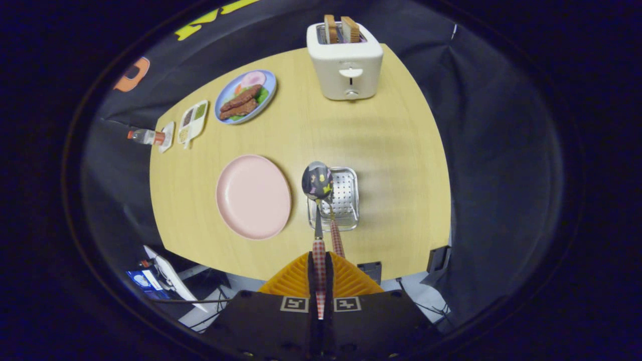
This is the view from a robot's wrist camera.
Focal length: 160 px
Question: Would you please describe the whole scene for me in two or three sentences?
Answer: A gripper with orange fingers is holding a utensil with a checkered handle over a light wooden table. On the table are a white appliance with bread in it, an empty pink plate, a blue plate of food, a small divided dish and a perforated metal basket. Dark fabric surrounds the table.

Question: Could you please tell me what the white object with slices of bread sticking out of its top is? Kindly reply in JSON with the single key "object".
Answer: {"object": "toaster"}

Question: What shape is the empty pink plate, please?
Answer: It is round.

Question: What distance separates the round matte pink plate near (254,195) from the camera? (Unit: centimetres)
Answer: Its depth is about 34.0cm.

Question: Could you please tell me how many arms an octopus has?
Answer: An octopus has eight arms.

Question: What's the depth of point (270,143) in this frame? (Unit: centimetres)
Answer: Estimated at 34.4cm.

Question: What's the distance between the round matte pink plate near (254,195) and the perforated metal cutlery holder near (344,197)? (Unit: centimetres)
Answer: My estimate is 20.1cm.

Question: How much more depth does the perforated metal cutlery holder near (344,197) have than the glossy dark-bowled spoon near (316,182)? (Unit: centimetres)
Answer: Something like 13.8cm.

